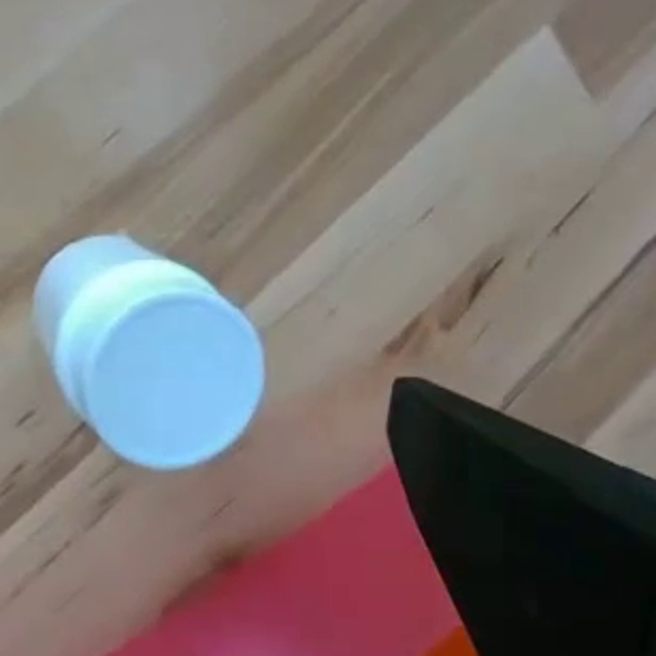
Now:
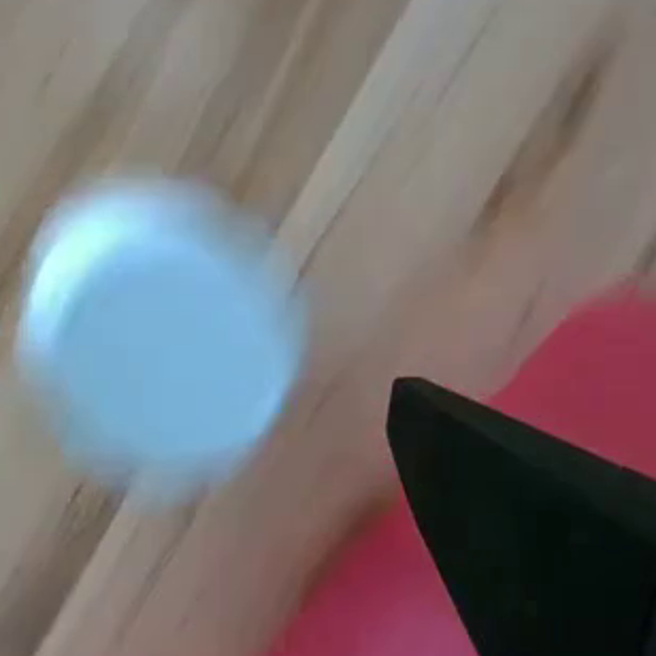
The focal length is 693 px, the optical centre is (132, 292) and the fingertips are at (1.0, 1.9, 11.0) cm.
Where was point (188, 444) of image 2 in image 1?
[153, 450]
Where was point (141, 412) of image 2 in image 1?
[145, 414]
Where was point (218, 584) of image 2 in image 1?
[102, 580]
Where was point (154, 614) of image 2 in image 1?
[43, 590]
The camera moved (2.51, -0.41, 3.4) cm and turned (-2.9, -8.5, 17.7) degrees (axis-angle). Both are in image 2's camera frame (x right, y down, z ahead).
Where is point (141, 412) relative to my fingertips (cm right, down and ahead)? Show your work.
In image 1: (145, 414)
Lens distortion: small
With the camera's turn undone = (145, 414) rotated by (2.9, 8.5, -17.7) degrees = (279, 355)
Shift in x = 279 - 141 = 138 px
Pixels from centre = 279 - 132 = 147 px
Depth = (focal length * move right - pixels from centre * move ahead) / shift = (693 * 2.51 - 147 * 3.4) / 138 = (1739.43 - 499.8) / 138 = 1239.63 / 138 = 9.0 cm
Right of the camera = (x - centre x) * depth / focal length = (141 - 132) * 9.0 / 693 = 0.1 cm
Down from the camera = (y - centre y) * depth / focal length = (412 - 292) * 9.0 / 693 = 1.6 cm
Offset = (right, down, depth) - fingertips = (0.1, 1.6, 9.0) - (1.0, 1.9, 11.0) = (-0.9, -0.3, -2.0) cm
Is that point where the fingertips would close? maybe
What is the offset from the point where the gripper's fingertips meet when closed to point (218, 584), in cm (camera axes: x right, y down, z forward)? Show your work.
In image 1: (102, 580)
Lens distortion: small
With the camera's turn undone = (102, 580) rotated by (2.9, 8.5, -17.7) degrees = (287, 524)
Shift in x = 287 - 218 = 69 px
Pixels from centre = 287 - 132 = 155 px
Depth = (focal length * move right - pixels from centre * move ahead) / shift = (693 * 2.51 - 155 * 3.4) / 69 = (1739.43 - 527) / 69 = 1212.43 / 69 = 17.6 cm
Right of the camera = (x - centre x) * depth / focal length = (218 - 132) * 17.6 / 693 = 2.2 cm
Down from the camera = (y - centre y) * depth / focal length = (584 - 292) * 17.6 / 693 = 7.4 cm
Offset = (right, down, depth) - fingertips = (2.2, 7.4, 17.6) - (1.0, 1.9, 11.0) = (1.2, 5.5, 6.6) cm
Is that point where the fingertips would close? no
